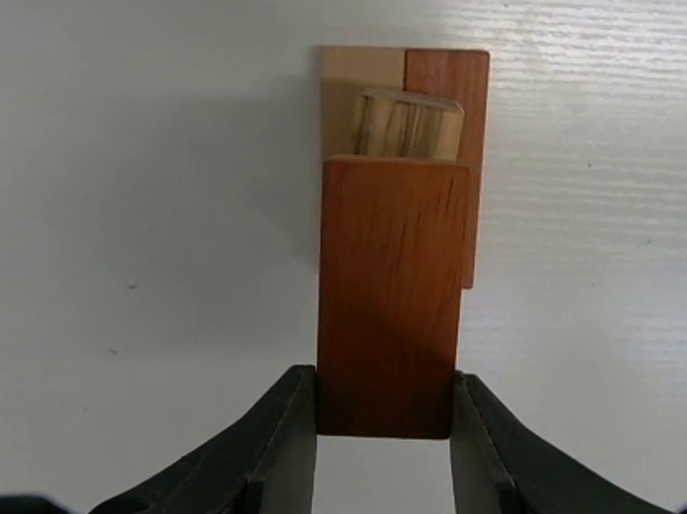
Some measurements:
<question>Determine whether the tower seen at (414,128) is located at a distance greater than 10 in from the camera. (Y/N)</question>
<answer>N.</answer>
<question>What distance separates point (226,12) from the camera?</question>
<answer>Roughly 24.5 cm.</answer>
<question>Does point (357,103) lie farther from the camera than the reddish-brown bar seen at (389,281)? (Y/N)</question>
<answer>Y.</answer>
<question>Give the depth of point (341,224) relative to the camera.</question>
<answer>Roughly 13.3 cm.</answer>
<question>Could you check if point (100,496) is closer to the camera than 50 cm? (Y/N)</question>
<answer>Y.</answer>
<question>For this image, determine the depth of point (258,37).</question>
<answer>Roughly 24.6 cm.</answer>
